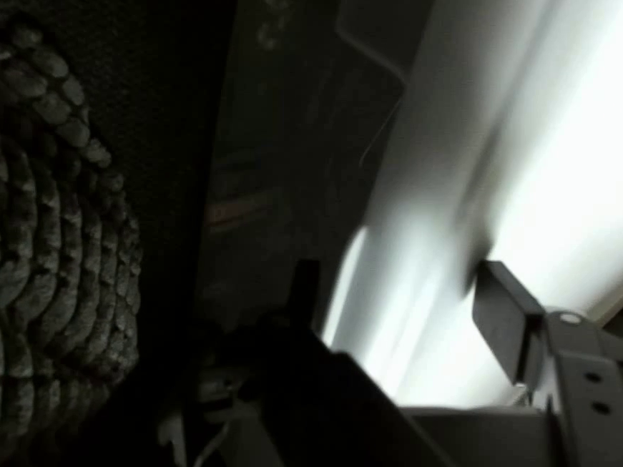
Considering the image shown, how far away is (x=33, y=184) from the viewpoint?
0.519 feet

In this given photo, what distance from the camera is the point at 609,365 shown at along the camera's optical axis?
3.92 inches

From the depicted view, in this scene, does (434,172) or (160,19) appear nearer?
(434,172)

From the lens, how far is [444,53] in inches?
4.62

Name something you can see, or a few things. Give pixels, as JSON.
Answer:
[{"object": "tub", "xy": [303, 161]}]

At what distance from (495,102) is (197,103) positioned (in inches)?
5.79

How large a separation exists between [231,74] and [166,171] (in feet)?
0.178

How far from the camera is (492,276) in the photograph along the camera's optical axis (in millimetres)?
154

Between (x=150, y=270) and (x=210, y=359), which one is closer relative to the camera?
(x=210, y=359)

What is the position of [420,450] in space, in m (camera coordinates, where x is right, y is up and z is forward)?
(0.016, -0.031, 0.075)

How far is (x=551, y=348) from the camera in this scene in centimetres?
11.0

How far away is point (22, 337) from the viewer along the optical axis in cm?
13.4

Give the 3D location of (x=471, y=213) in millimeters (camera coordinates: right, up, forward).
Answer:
(43, 5, 144)

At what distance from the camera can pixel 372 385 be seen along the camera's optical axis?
0.308 feet

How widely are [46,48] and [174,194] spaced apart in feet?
0.296

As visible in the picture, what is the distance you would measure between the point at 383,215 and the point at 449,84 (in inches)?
1.38

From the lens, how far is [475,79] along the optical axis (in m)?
0.118

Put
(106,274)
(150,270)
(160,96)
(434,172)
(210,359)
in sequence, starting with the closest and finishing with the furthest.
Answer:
(210,359) → (434,172) → (106,274) → (160,96) → (150,270)
